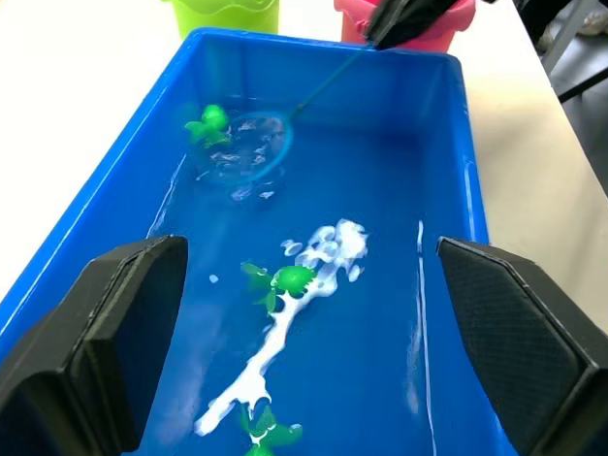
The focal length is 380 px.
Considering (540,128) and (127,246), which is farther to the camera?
(540,128)

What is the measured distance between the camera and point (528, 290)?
0.068 meters

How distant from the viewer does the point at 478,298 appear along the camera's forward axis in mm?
82

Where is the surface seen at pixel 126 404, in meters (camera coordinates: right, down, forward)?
(-0.030, 0.029, 0.063)

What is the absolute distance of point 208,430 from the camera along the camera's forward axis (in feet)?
0.554

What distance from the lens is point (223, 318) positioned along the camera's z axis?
0.201 m

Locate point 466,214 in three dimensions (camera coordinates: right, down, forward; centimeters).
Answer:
(7.4, -0.6, 17.5)

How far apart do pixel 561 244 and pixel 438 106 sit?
12.1 centimetres

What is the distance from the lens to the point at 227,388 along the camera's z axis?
181 mm

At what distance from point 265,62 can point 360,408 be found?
0.739 ft

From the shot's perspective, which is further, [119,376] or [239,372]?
[239,372]

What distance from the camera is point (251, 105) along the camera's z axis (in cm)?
29.2

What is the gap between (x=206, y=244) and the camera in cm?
22.9

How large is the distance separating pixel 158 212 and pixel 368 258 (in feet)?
0.434

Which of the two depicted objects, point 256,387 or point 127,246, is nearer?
point 127,246

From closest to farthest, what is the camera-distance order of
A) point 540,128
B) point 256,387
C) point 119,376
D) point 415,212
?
1. point 119,376
2. point 256,387
3. point 415,212
4. point 540,128

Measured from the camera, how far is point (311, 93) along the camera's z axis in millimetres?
275

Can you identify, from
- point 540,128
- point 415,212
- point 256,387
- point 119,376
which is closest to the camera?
point 119,376

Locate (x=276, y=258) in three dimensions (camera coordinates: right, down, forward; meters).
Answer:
(-0.016, 0.018, 0.224)

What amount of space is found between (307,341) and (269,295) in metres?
0.033

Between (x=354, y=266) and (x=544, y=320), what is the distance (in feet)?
0.522

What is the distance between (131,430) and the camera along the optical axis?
6.6 centimetres

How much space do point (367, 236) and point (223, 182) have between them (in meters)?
0.102
